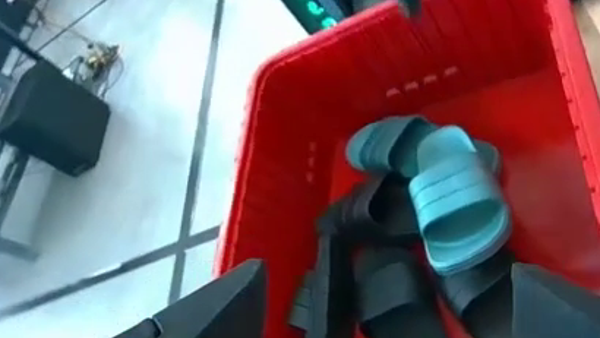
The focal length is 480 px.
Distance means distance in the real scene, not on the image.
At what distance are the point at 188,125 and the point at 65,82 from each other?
1.11m

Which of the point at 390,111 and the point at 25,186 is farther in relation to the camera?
the point at 25,186

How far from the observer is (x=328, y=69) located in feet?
2.39

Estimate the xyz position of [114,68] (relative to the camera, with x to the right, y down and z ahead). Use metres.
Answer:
(-1.521, -0.830, 4.202)

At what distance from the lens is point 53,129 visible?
329.0 cm

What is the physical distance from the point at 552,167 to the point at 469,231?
0.17 meters

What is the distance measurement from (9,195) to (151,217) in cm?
123.7

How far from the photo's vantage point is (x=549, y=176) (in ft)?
1.90

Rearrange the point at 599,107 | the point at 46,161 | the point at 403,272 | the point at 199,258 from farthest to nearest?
the point at 46,161, the point at 199,258, the point at 403,272, the point at 599,107

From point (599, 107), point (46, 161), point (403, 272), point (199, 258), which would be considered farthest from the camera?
point (46, 161)

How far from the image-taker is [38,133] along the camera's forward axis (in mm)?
3233

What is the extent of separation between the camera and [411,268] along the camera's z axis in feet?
1.90

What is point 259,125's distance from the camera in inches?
27.73

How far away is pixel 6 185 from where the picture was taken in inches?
131.93

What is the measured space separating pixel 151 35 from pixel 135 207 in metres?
1.79

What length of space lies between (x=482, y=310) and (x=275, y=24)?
2.73 meters

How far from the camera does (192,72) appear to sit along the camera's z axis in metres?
3.33

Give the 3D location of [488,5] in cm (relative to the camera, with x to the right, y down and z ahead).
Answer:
(24.6, -21.4, 60.9)

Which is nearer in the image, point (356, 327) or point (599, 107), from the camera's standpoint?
point (599, 107)

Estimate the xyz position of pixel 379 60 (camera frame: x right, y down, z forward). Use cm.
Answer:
(11.9, -15.9, 70.2)

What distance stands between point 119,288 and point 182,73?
60.93 inches

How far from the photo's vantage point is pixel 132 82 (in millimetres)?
3828

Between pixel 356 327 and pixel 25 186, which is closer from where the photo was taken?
pixel 356 327
